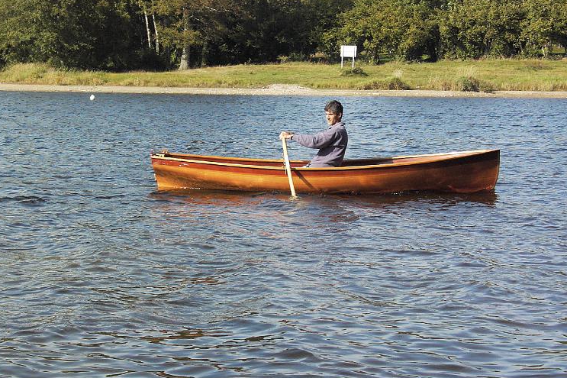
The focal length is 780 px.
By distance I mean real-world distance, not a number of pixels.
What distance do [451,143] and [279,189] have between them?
34.0 feet

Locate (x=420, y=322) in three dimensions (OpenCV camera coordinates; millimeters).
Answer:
(1207, 1173, 6886)

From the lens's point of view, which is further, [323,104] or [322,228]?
[323,104]

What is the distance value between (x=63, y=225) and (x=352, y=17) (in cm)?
4832

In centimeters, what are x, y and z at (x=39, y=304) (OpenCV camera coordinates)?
(-226, 107, 728)

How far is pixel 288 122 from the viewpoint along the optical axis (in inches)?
1103

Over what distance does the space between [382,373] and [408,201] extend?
7.20 metres

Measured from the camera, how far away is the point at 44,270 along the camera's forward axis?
840cm

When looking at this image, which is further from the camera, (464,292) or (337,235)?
(337,235)

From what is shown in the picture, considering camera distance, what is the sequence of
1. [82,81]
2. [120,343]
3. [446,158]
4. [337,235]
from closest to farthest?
[120,343] < [337,235] < [446,158] < [82,81]

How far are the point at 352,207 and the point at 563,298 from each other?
5.12 metres

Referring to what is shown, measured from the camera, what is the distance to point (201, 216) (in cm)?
1175

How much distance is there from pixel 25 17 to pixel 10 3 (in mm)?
1453

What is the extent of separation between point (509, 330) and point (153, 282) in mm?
3557

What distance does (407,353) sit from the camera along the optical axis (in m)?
6.20

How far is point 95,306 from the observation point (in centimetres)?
726

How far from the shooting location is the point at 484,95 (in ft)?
132

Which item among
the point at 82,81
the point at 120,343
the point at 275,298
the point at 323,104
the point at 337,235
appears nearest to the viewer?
the point at 120,343

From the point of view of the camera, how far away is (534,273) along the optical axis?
8513 millimetres

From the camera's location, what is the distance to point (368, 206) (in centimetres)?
1249

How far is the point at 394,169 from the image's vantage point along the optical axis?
12950 mm

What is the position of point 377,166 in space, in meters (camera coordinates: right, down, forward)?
(1.55, -0.38, 12.90)

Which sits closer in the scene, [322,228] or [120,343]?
[120,343]
